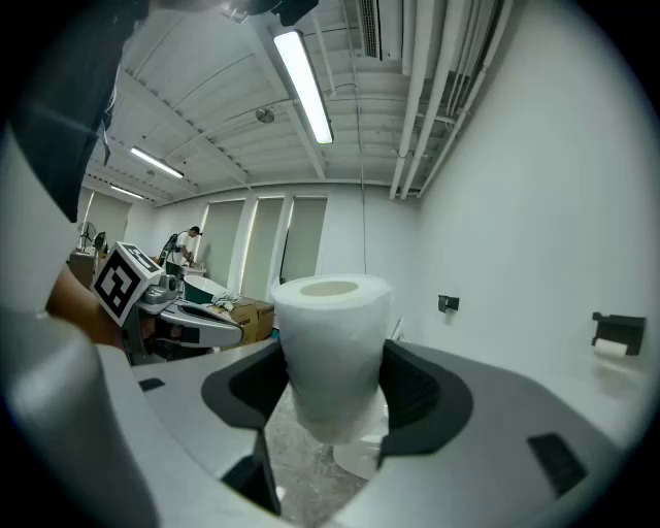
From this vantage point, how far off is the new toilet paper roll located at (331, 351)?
0.3ft from the camera.

